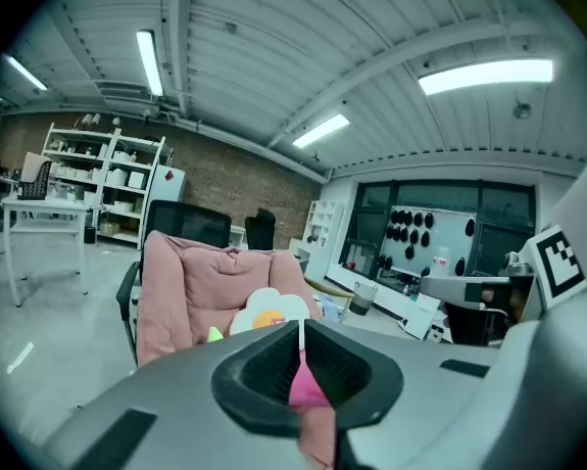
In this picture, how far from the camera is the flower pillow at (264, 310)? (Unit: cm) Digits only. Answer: 53.7
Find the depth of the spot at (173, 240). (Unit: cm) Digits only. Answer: 45.1
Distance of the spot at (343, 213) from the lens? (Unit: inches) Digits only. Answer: 139.3
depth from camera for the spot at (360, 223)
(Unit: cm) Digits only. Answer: 346.2
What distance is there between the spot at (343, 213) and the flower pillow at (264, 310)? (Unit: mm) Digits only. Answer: 3363
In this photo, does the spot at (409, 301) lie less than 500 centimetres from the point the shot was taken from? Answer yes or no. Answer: Yes.
